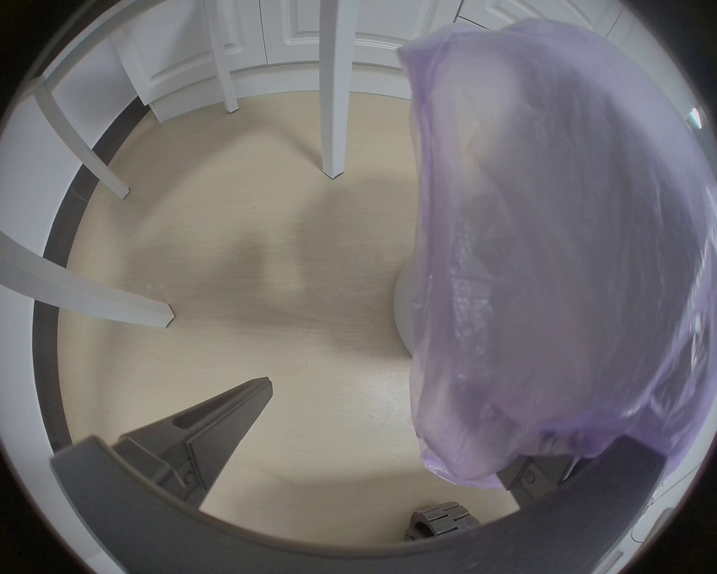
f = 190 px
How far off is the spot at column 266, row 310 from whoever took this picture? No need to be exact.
approx. 0.22 m
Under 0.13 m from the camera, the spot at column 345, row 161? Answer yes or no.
no
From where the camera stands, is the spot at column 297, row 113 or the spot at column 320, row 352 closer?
the spot at column 320, row 352
